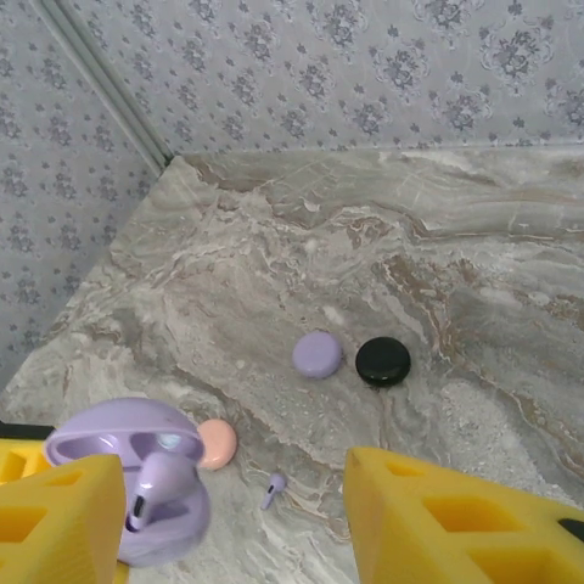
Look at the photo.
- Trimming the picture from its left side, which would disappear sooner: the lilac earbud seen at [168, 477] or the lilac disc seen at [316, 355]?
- The lilac earbud.
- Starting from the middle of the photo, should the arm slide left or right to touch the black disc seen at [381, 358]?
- Right.
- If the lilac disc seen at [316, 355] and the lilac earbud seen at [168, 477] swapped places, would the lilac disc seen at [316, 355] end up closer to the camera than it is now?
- Yes.
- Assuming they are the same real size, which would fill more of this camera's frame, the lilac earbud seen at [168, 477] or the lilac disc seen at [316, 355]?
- The lilac earbud.
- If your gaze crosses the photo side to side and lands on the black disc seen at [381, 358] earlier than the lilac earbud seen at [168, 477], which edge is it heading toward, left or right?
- Left.
